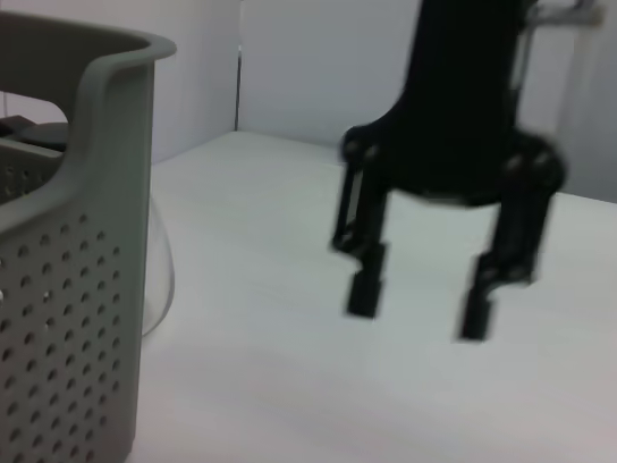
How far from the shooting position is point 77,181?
0.21 metres

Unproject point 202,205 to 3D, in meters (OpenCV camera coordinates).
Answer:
(-0.097, -0.023, 0.631)

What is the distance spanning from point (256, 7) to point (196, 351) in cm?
53.7

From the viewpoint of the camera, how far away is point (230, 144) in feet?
2.71

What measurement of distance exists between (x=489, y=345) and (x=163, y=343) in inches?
8.07

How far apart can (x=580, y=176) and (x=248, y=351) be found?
51.9cm

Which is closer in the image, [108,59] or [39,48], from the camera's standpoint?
[108,59]

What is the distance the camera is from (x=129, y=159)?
0.828ft

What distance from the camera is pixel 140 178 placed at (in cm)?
26.4

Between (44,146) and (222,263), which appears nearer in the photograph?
(44,146)

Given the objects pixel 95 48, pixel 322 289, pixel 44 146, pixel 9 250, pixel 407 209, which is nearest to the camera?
pixel 9 250

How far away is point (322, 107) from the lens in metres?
0.84

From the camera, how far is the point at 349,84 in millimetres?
824

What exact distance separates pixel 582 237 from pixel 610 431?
291mm

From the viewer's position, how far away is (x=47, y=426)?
9.43 inches

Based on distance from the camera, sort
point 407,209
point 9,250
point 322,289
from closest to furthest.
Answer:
point 9,250 → point 322,289 → point 407,209

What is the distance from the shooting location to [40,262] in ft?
0.70

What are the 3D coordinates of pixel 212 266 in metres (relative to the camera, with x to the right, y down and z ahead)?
(-0.072, 0.026, 0.517)

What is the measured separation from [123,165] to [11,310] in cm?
6.5

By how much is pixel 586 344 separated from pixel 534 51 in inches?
15.88

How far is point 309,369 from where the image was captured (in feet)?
1.33

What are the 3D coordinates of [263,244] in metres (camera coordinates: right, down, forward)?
(-0.037, 0.011, 0.563)

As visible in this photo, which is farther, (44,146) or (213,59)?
(213,59)
